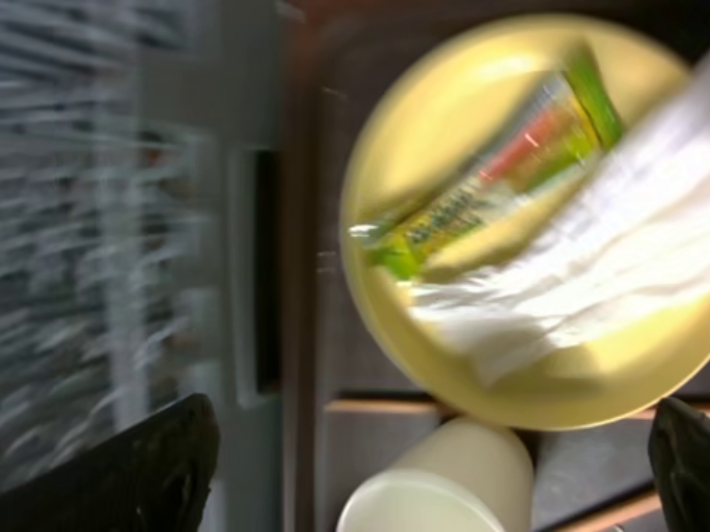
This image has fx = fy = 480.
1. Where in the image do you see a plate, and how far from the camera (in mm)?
(x=552, y=362), 247 millimeters
